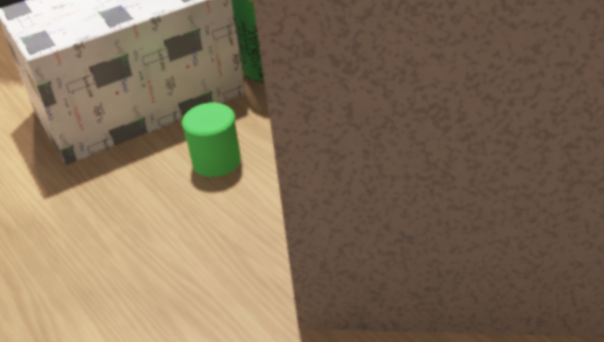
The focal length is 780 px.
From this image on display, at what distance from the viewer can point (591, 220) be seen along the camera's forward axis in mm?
337

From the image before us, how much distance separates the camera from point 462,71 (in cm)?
29.3

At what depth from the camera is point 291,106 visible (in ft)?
1.026

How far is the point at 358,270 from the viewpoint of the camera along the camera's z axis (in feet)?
1.226

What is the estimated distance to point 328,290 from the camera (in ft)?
1.266

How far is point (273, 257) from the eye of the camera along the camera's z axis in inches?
17.63

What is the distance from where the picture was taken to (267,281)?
17.12 inches

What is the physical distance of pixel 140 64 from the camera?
1.686 ft
